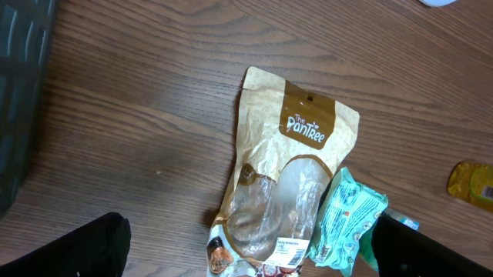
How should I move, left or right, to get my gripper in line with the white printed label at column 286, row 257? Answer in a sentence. Measured against the claw, the white printed label at column 286, row 257 lies right.
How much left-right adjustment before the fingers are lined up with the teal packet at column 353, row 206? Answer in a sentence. For the fingers to line up with the teal packet at column 353, row 206, the hand should shift 12.6 cm right.
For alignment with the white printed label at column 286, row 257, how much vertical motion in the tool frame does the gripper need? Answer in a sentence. The tool-frame vertical offset from the gripper line to the white printed label at column 286, row 257 comes out to 16.5 cm down.
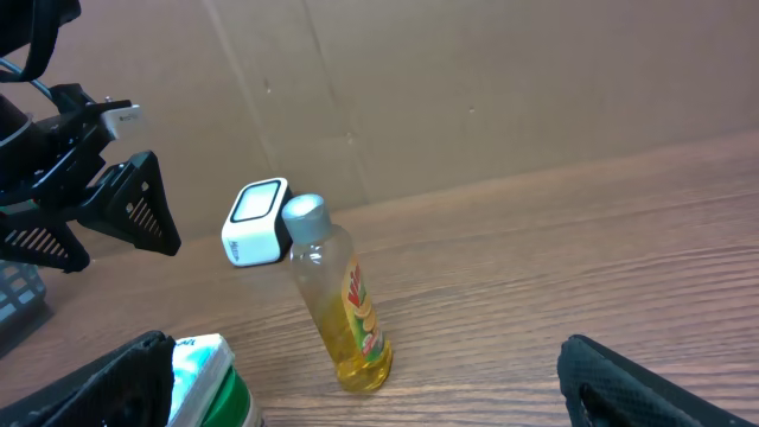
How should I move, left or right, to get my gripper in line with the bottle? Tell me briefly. Measured against the claw, the bottle lies left.
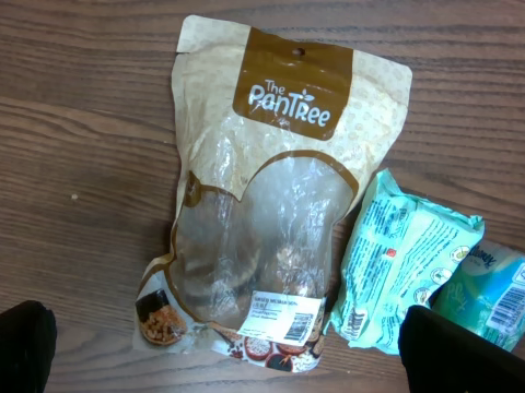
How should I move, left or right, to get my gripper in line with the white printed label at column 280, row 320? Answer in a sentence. Measured against the claw, the white printed label at column 280, row 320 lies right.
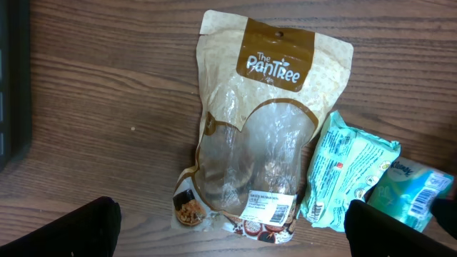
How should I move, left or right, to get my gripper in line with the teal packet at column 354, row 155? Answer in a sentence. Measured against the claw, the teal packet at column 354, row 155 lies right.
